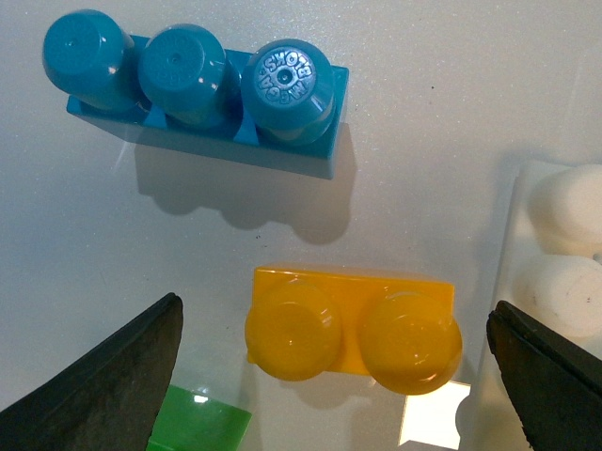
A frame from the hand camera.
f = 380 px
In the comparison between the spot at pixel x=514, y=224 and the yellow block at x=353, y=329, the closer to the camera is the yellow block at x=353, y=329.
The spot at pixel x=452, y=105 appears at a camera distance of 16.0 centimeters.
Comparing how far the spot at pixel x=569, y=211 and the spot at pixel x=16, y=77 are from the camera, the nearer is the spot at pixel x=569, y=211.
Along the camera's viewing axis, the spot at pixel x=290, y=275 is 11.5 centimeters out.
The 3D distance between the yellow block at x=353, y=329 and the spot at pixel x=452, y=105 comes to 10.7 centimeters.
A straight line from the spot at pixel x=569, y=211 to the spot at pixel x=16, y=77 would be 24.5 centimeters long.
